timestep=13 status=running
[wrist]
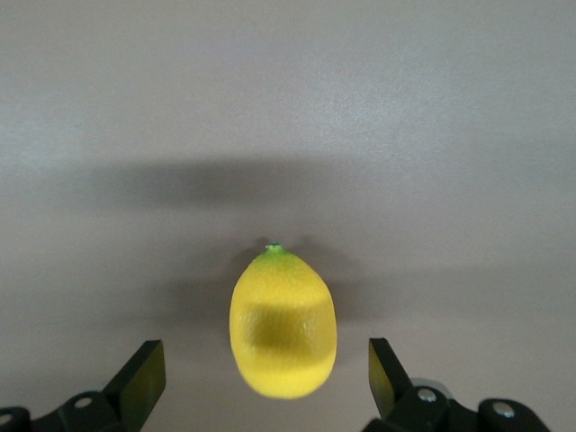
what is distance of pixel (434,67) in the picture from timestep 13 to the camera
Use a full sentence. Pixel (434,67) in the picture from timestep 13 lies at roughly 20.8 cm from the camera.
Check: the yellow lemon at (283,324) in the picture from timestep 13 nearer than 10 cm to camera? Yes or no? no
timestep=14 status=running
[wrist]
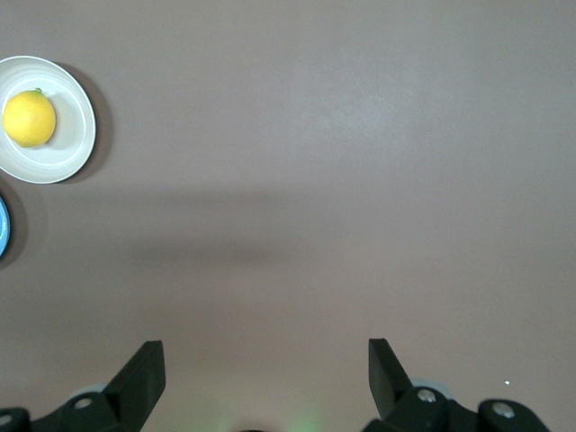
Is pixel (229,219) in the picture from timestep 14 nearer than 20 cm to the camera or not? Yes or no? no
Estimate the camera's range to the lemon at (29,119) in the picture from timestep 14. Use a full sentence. The camera is separated from the lemon at (29,119) in the picture from timestep 14 by 51.9 cm.
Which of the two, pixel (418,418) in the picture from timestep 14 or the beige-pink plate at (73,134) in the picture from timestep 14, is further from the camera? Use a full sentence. Measured from the camera, the farther of pixel (418,418) in the picture from timestep 14 and the beige-pink plate at (73,134) in the picture from timestep 14 is the beige-pink plate at (73,134) in the picture from timestep 14.
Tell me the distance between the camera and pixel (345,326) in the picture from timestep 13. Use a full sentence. The camera's distance to pixel (345,326) in the picture from timestep 13 comes out to 24.1 cm.
